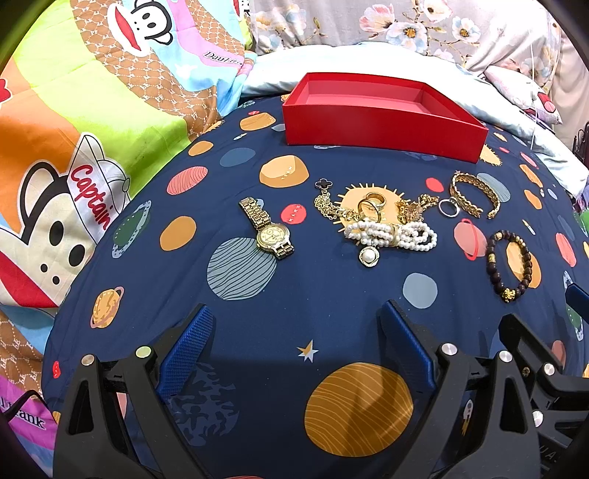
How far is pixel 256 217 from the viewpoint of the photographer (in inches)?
6.60

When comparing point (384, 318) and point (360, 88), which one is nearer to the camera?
point (384, 318)

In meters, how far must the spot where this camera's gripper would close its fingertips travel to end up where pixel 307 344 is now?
0.030

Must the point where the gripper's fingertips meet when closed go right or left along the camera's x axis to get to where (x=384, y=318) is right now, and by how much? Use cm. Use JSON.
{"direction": "right", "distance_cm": 4.7}

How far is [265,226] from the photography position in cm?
15.9

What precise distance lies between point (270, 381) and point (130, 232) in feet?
0.607

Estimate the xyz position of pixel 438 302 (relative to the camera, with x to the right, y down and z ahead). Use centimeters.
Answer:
(8.8, 3.9, 11.4)

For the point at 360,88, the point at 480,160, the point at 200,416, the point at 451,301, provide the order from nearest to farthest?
1. the point at 200,416
2. the point at 451,301
3. the point at 480,160
4. the point at 360,88

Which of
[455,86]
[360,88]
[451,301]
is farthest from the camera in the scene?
[455,86]

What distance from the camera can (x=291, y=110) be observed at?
0.206 meters

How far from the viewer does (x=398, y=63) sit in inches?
24.17

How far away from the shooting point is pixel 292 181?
0.641 ft

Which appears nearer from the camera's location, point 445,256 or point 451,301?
point 451,301

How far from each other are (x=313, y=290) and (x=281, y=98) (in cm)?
40.1

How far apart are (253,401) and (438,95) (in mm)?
455

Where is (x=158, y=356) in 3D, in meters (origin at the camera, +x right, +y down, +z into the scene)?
(-0.052, 0.044, 0.066)

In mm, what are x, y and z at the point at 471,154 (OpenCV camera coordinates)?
(210, -101, 193)

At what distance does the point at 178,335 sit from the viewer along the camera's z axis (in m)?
0.081

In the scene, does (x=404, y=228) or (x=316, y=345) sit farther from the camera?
(x=404, y=228)

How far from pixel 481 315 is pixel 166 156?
37.9cm

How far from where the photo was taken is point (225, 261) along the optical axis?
5.80 inches

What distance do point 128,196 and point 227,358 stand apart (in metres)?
0.238

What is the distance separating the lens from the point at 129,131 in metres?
0.200

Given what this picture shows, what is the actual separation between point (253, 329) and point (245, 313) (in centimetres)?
1.1

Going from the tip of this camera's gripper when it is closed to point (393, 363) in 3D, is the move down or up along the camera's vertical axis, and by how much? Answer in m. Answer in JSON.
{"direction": "down", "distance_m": 0.029}

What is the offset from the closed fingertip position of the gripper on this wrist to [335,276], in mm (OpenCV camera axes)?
(25, -12, 4)

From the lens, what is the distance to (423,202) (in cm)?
16.7
